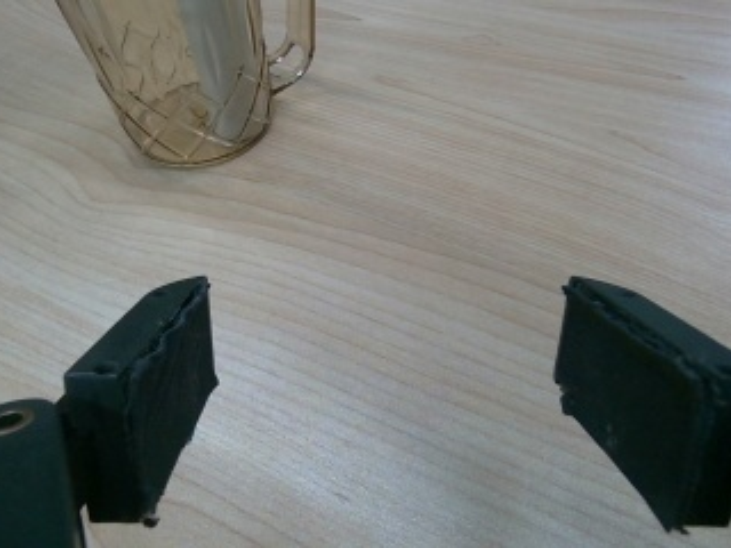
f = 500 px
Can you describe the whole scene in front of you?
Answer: My two dark gripper fingers are open above a light wood-grain surface. Near the top left stands a transparent amber vessel with a handle and a criss-cross pattern near its base, and something pale grey is visible in or through it. The rest of the surface in view is clear.
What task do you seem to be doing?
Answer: I may be about to reach for the clear amber vessel, but my gripper is open and empty, so the task isn't certain.
Roughly how far is the cup located at (190, 81) from the point at (725, 67) in the actual scene? Measure in centimetres. No need to be exact.
Answer: It's about 26 centimetres.
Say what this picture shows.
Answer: It shows my open black gripper over a pale wooden-looking surface, with a see-through amber container with a handle partly in view at the top left.
